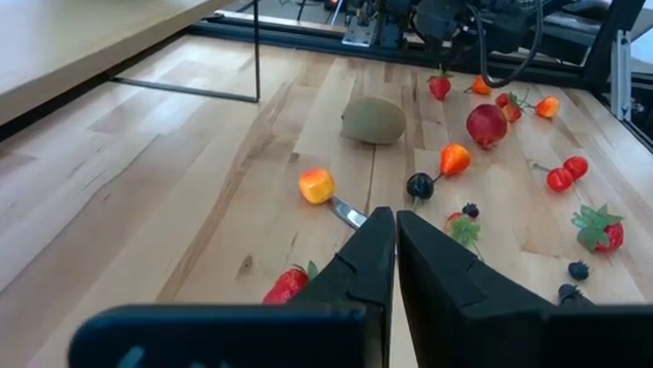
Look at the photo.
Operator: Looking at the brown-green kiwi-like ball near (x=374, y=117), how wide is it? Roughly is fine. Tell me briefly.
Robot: Maybe 7 centimetres.
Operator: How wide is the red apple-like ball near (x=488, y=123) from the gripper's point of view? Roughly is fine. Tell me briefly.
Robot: I'd estimate 5 centimetres.
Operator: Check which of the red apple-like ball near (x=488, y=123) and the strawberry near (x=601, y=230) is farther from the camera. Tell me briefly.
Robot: It would be the red apple-like ball.
